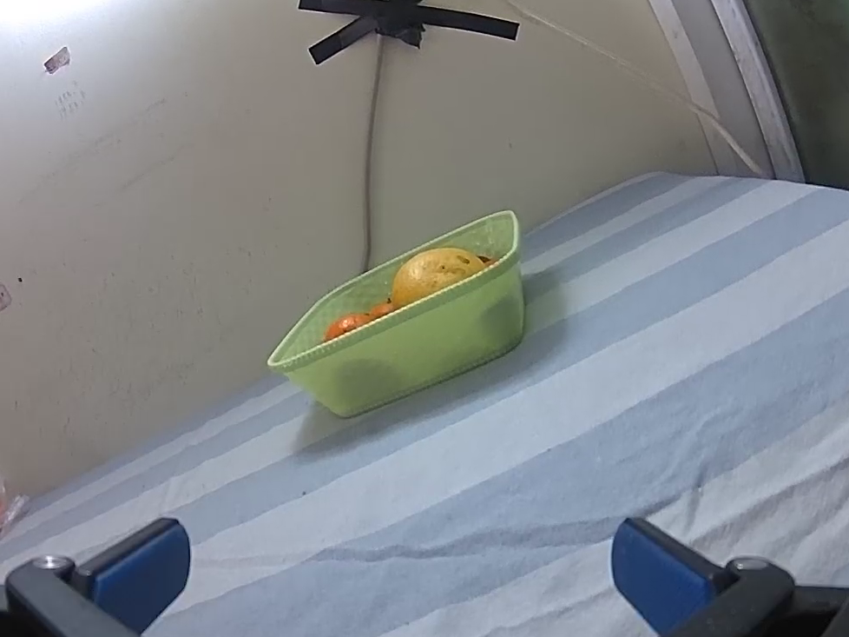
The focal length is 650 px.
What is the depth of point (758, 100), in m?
0.53
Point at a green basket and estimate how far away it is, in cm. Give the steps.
Position in the image: (468, 324)
Endpoints: (292, 380), (520, 272)
Apparent size = √((520 − 292)² + (380 − 272)²) = 252 px
True size ≈ 15.1 cm
Depth = focal length × true size / apparent size = 650 × 15.1 / 252 = 38.9 cm
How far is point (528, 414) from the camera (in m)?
0.30
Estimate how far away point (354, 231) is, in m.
0.61
